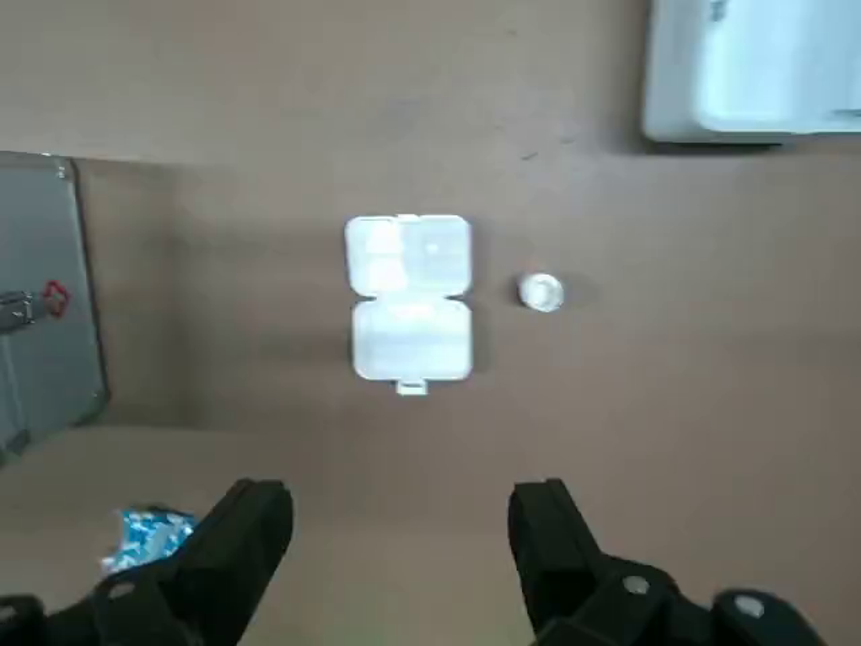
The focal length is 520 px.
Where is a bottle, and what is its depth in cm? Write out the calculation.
Pixel: (540, 291)
Endpoints: (518, 292), (564, 292)
Apparent size = 564 − 518 = 46 px
Actual size ≈ 4.1 cm
Distance = focal length × actual size ÷ apparent size = 520 × 4.1 ÷ 46 = 46.3 cm
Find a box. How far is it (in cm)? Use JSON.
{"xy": [409, 300], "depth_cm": 49.0}
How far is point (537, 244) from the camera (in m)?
0.487
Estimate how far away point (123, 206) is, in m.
0.492
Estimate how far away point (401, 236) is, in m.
0.469
